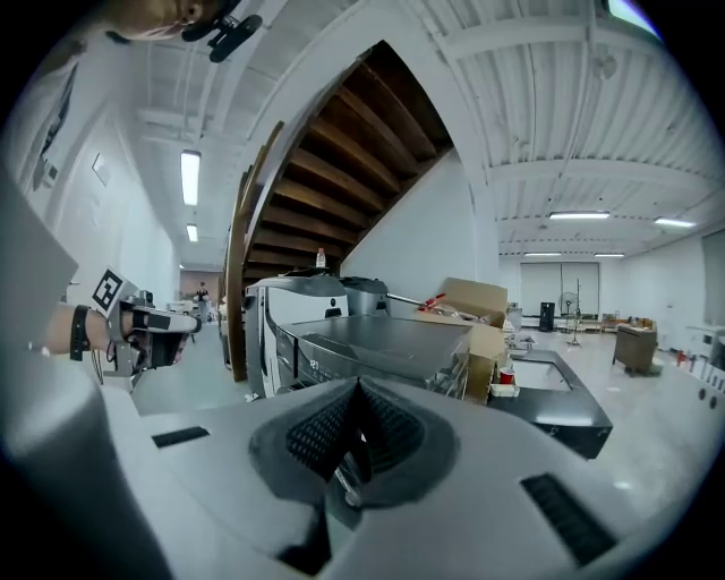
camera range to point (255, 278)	5.9 feet
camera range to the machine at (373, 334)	1.7 feet
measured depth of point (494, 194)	6.6 feet
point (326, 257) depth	7.0 feet
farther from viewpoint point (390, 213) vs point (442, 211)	Point (390, 213)
